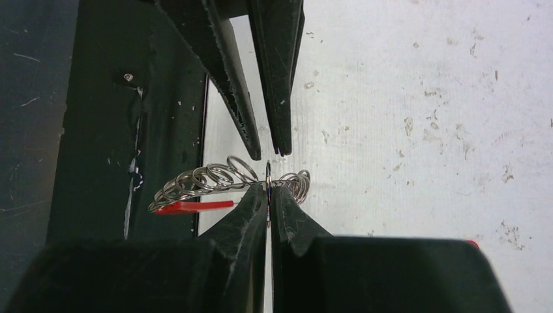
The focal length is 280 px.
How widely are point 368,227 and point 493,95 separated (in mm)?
230

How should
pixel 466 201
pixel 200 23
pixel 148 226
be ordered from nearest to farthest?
1. pixel 200 23
2. pixel 148 226
3. pixel 466 201

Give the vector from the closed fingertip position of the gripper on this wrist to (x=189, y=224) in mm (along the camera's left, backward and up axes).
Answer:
(81, -129, -49)

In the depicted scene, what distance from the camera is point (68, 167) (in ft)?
0.888

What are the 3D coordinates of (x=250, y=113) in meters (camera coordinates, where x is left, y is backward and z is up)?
(0.011, -0.124, 0.018)

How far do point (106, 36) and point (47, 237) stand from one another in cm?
20.5

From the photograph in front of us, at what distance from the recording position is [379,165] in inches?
12.26

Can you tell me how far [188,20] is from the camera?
0.097m

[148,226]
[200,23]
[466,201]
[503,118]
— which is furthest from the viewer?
[503,118]

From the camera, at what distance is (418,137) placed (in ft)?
1.056

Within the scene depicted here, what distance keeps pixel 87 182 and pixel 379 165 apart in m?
0.299

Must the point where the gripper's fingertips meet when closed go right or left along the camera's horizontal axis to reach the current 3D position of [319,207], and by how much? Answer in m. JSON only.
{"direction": "right", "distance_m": 0.050}

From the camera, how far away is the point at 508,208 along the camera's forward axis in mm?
324

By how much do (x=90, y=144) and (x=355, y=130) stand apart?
0.272m

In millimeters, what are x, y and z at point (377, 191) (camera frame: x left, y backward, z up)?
(-112, -307, -38)

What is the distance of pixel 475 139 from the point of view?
33.1cm

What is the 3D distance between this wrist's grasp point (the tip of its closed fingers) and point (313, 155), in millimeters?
161

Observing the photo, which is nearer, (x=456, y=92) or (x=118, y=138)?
(x=118, y=138)

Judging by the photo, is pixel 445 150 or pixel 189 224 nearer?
pixel 189 224

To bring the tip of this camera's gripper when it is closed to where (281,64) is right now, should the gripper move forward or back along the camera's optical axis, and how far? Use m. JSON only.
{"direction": "back", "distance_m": 0.039}

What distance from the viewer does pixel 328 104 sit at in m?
0.314

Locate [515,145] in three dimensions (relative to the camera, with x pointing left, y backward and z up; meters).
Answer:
(-0.290, -0.337, 0.013)

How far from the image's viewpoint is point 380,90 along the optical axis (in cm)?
32.4

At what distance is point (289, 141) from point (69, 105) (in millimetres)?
259

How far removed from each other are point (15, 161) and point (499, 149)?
0.518 m

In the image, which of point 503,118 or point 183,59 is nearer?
point 183,59

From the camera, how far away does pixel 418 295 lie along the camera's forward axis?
0.030m
